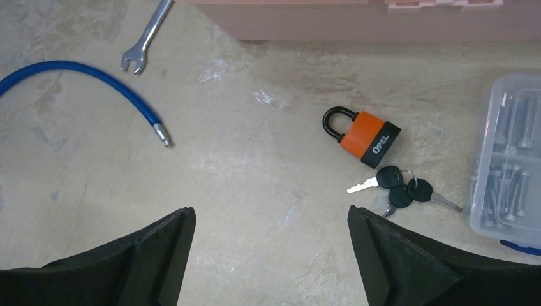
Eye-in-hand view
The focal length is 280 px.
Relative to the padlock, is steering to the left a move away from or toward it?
away from
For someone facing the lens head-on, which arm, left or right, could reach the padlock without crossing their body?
left
